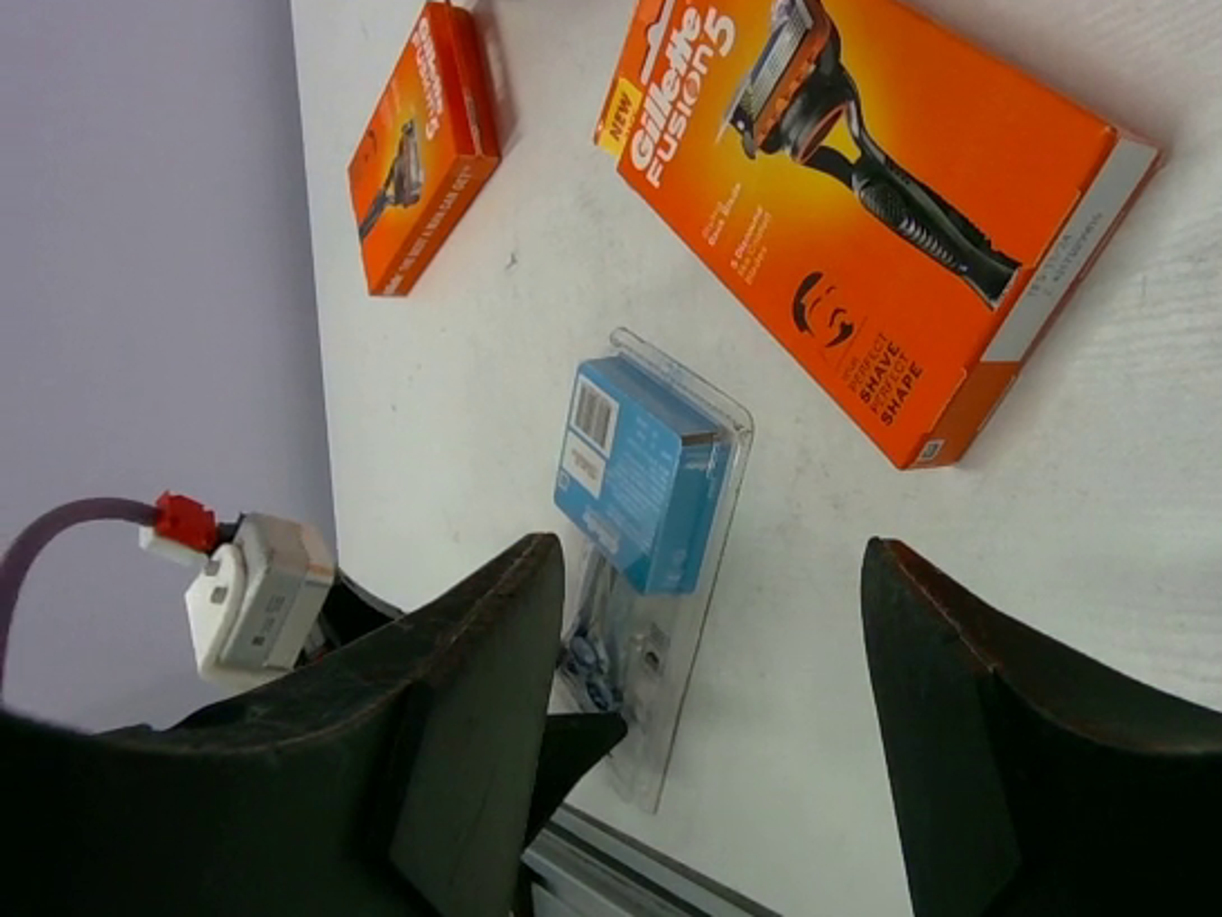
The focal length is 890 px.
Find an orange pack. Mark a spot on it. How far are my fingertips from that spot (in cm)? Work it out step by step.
Where the fingertips would meet: pixel (695, 541), depth ≈ 14.9 cm
Orange pack: pixel (893, 196), depth ≈ 23.3 cm
Ahead = object depth − fingertip depth = 23.3 − 14.9 = 8.4 cm
Right of the fingertips ≈ 5.1 cm
Down from the fingertips ≈ -8.1 cm
Distance = √(ahead² + right² + down²) = √(8.4² + 5.1² + (-8.1)²) = 12.7 cm
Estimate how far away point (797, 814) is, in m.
0.315
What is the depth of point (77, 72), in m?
0.728
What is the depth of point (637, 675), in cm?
39.4
